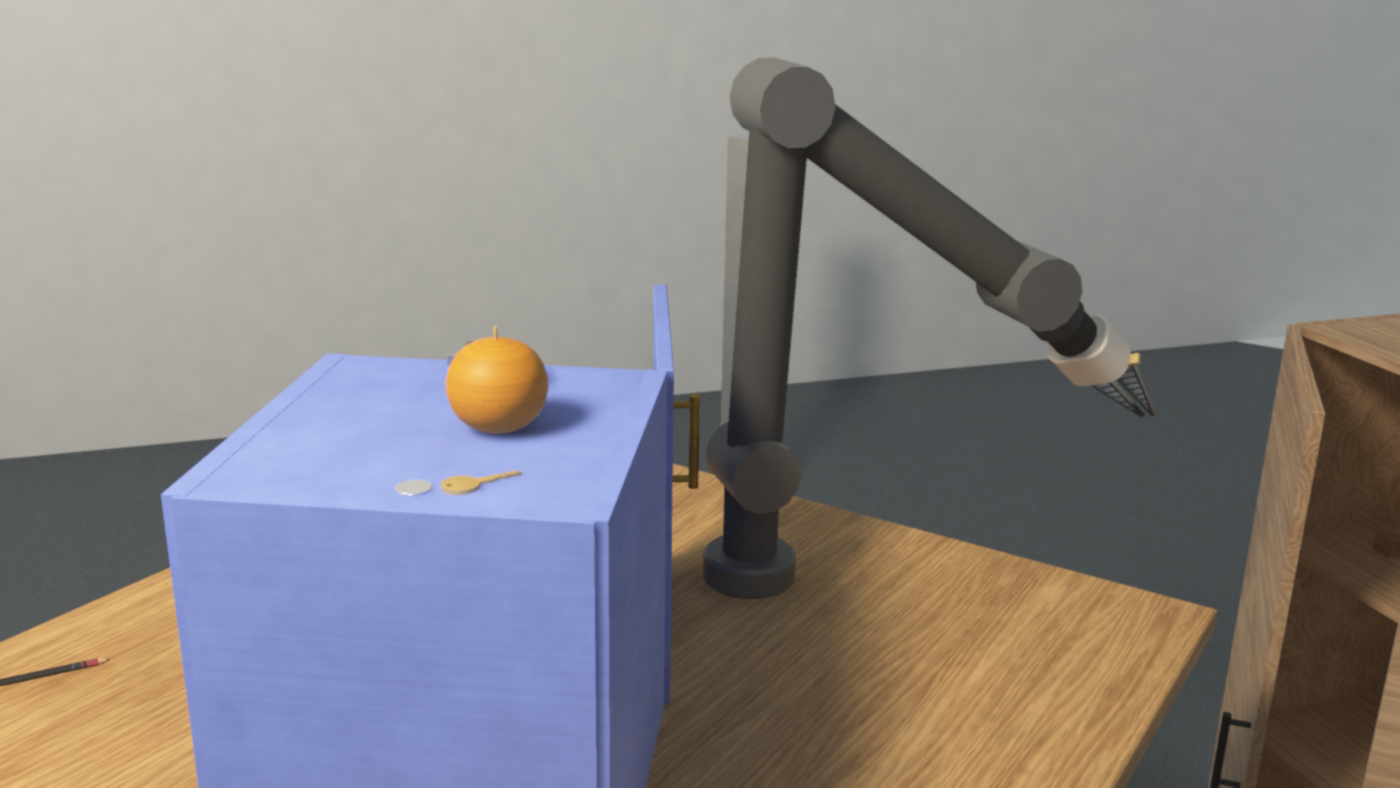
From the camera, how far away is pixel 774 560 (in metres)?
1.459

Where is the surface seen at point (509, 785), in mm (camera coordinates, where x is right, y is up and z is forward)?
(-131, -269, 925)

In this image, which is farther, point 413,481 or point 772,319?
point 772,319

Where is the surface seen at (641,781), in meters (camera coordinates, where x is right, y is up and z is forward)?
(-0.048, -0.318, 1.103)

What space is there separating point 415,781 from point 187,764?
0.331 meters

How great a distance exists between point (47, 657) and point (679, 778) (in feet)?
2.113

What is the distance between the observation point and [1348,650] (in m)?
2.111

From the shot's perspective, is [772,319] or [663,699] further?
[772,319]

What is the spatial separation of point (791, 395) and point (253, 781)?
353.6cm

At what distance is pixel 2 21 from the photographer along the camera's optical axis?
3448 mm

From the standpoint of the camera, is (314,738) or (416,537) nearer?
(416,537)

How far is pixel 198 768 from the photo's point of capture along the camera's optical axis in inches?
37.46

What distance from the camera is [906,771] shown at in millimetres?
1162

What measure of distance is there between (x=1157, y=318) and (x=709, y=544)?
3.844 meters

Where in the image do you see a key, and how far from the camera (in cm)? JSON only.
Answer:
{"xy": [471, 482], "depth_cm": 90.1}

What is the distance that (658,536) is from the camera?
1.134 m

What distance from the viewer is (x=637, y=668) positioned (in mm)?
1039

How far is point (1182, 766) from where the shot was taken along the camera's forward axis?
2519 mm
